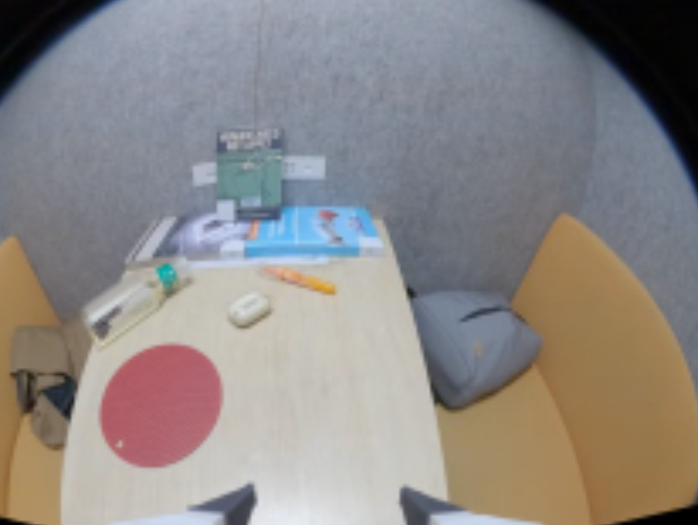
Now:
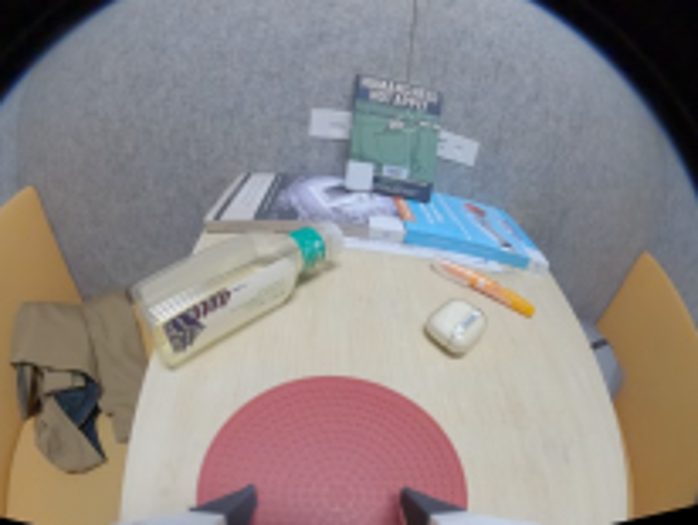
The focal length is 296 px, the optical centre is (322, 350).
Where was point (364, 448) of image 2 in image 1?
[171, 377]
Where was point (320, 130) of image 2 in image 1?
[200, 180]
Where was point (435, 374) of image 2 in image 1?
[225, 339]
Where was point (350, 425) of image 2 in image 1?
[168, 367]
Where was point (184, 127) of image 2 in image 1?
[114, 190]
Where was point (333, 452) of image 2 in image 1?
[157, 379]
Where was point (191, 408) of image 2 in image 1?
[105, 366]
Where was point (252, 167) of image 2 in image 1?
[162, 213]
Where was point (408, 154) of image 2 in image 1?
[258, 186]
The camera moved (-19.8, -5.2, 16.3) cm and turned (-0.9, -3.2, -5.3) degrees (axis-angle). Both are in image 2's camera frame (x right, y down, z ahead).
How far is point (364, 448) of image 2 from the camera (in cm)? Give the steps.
Same point in image 1: (171, 377)
Lens distortion: too large to triangulate
Depth ~ 18.3 cm
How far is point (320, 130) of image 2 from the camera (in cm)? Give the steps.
Same point in image 1: (200, 180)
Lens distortion: too large to triangulate
Depth ~ 38.0 cm
